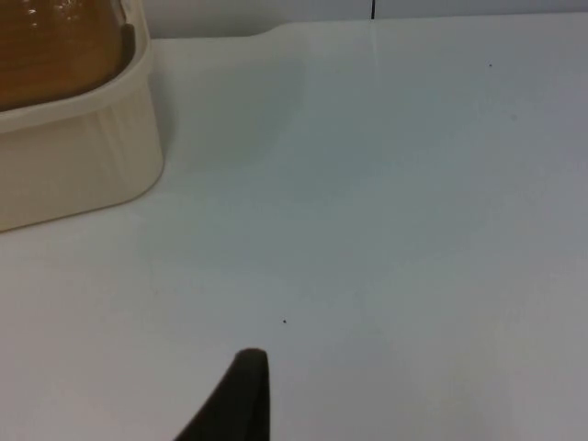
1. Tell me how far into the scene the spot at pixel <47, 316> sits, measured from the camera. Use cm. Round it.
46cm
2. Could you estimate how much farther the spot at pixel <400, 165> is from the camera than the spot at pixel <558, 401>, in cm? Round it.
17cm
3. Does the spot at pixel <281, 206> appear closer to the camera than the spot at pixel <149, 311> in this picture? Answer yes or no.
no
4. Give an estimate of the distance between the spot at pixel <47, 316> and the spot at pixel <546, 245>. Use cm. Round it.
43cm
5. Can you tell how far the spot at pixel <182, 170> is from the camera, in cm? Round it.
57cm
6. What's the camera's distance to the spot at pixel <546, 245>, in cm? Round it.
49cm
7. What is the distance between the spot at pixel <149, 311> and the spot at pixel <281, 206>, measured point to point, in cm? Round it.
16cm
